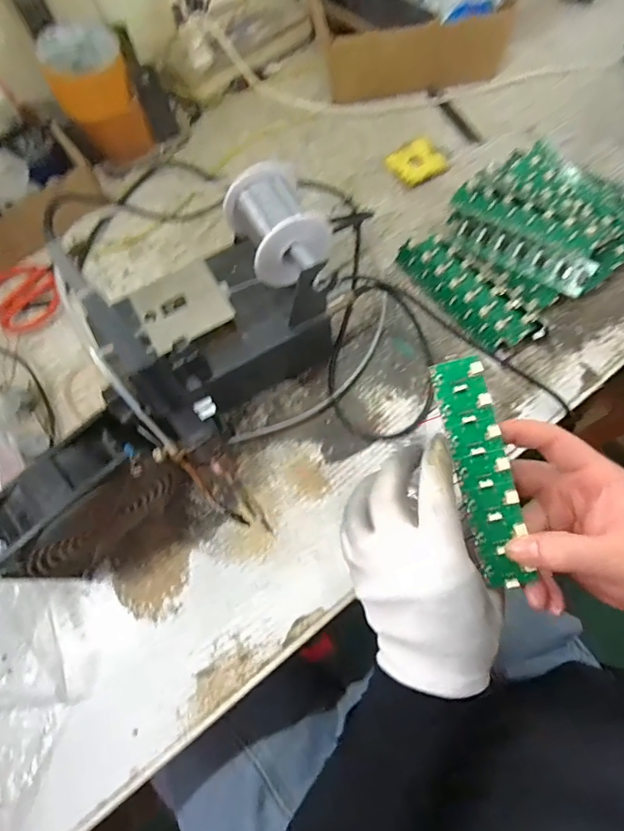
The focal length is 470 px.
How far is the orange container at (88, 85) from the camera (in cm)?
51.7
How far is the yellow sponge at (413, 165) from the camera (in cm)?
52.2
